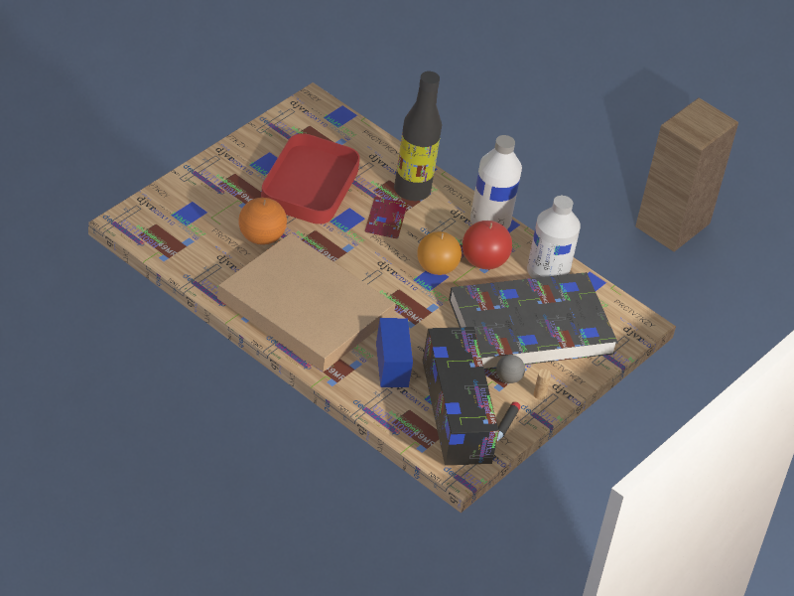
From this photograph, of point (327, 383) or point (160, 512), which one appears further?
point (160, 512)

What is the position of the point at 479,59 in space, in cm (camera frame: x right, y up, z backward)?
(19.4, 56.0, -551.4)

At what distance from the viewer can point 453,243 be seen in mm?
3604

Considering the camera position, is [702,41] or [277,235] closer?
[277,235]

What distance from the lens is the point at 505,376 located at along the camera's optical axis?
3.465 metres

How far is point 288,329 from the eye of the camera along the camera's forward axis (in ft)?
11.403

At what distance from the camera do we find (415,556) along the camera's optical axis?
4.438 metres

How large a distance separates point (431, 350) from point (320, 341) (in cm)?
16.7

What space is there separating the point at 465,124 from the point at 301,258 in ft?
5.950

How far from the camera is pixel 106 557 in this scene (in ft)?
14.286

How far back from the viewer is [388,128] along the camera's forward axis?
17.392ft

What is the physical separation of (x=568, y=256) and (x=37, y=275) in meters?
1.593

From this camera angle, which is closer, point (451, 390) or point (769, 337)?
point (451, 390)

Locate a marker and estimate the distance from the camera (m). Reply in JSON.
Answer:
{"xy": [508, 419], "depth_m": 3.419}

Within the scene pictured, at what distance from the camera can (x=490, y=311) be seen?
139.91 inches

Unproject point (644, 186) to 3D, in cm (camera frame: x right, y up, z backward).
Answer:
(55.4, 25.0, -526.0)

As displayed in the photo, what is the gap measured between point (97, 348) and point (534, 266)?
53.80 inches

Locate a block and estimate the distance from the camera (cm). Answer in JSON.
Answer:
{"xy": [394, 353], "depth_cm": 343.2}

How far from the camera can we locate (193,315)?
4.819 meters
